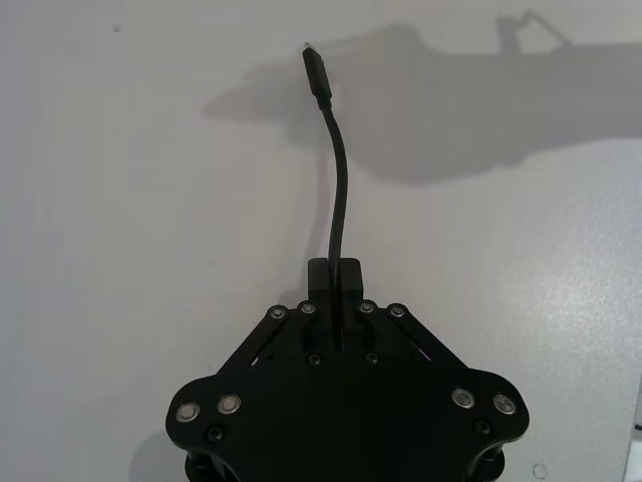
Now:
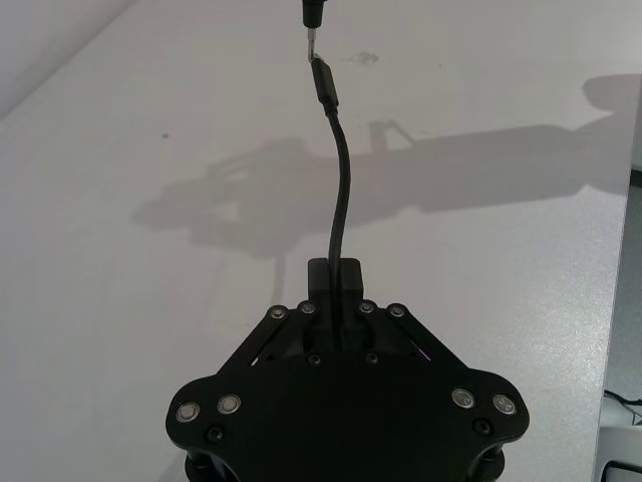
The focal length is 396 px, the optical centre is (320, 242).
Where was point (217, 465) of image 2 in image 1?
on the gripper
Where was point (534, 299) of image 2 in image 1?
[572, 238]
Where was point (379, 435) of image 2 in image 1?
on the gripper
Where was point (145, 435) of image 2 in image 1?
[84, 383]
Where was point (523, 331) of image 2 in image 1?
[556, 277]
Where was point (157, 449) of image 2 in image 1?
[99, 400]
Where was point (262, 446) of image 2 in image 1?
on the gripper
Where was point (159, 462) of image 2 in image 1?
[101, 415]
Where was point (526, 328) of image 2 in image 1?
[560, 273]
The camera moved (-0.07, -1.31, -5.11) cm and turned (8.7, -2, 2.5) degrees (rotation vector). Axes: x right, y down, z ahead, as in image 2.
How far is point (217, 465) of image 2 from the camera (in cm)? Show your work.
Same point in image 1: it moves with the camera, so can't triangulate
Depth by eye ≈ 9.2 cm
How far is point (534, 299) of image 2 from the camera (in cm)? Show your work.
Same point in image 1: (572, 238)
Lens distortion: small
With the camera's turn undone = (572, 238) rotated by (-8.7, 2, -2.5) degrees = (595, 287)
Disparity in x = 595 − 534 = 61 px
Pixels from centre = 595 − 320 = 275 px
Depth = (focal length × move right − pixels from centre × move ahead) ÷ disparity = (396 × (-0.07) − 275 × (-5.11)) ÷ 61 = (-27.72 − (-1405.25)) ÷ 61 = 1377.53 ÷ 61 = 22.6 cm
